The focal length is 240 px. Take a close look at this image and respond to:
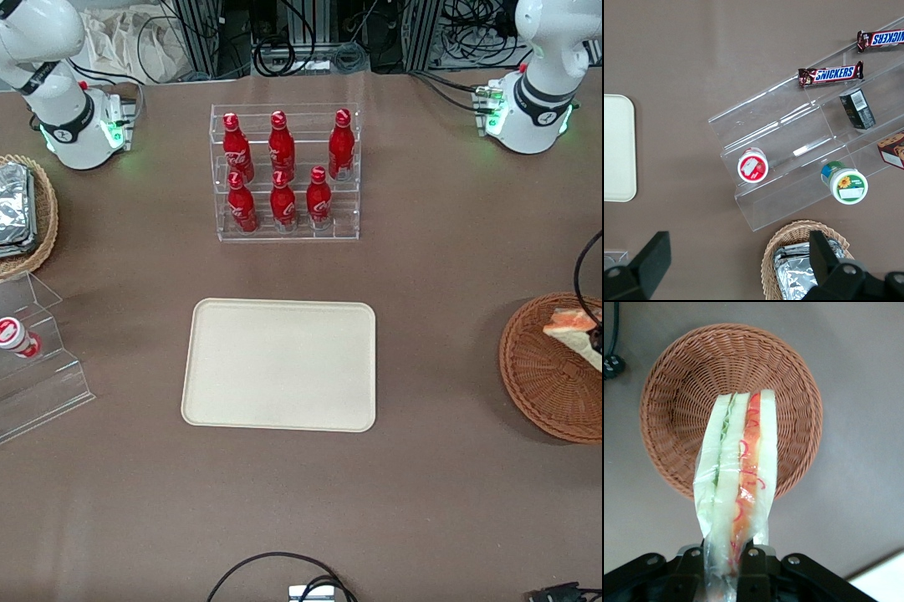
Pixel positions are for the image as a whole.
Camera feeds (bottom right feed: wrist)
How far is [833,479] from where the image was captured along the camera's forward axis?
43.7 cm

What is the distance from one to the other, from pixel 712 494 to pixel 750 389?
291 mm

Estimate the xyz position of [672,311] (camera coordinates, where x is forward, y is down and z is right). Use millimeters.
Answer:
(410, -238, -138)

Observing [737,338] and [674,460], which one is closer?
[737,338]

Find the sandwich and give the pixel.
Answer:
(737, 483)

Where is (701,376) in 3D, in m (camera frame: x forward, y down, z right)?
(0.412, -0.128, -0.089)

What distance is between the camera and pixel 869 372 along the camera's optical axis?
15.67 inches

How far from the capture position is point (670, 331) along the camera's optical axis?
1.366 feet

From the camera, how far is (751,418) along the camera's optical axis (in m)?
0.176

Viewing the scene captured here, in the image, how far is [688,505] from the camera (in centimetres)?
47.5

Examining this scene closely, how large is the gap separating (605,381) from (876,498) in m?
0.541

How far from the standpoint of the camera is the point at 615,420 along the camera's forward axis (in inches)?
17.99

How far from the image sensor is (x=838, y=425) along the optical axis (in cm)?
41.8

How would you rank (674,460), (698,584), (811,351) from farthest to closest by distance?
(674,460) → (811,351) → (698,584)

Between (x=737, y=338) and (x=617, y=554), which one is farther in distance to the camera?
(x=617, y=554)

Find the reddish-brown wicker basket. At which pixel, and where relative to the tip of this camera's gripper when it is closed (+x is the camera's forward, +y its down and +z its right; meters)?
[673,414], offset (0.268, -0.121, -0.129)

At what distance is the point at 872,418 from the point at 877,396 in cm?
3.6

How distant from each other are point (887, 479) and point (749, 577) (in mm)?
413

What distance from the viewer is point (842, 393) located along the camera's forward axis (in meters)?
0.408
